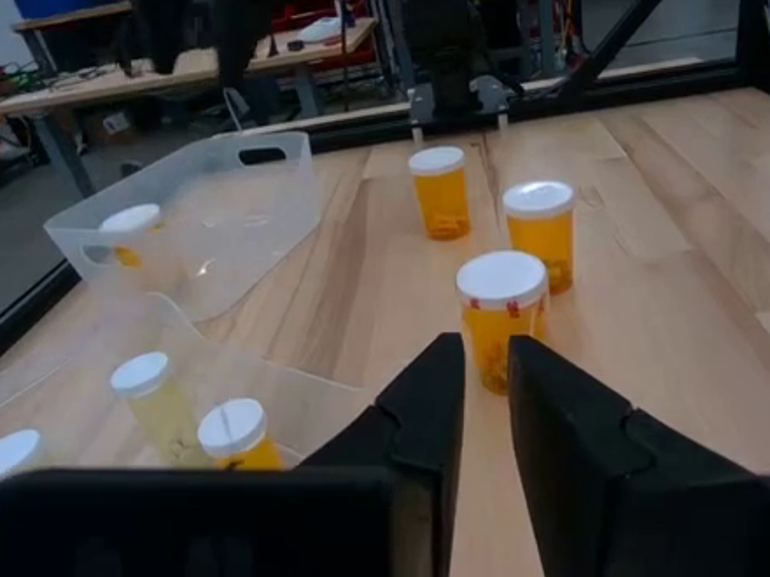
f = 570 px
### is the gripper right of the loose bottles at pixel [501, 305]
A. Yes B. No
B

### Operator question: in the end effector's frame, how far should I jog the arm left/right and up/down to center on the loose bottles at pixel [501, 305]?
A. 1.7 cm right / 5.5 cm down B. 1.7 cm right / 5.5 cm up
A

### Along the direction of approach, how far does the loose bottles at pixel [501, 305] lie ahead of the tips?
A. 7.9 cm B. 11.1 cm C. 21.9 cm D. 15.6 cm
D

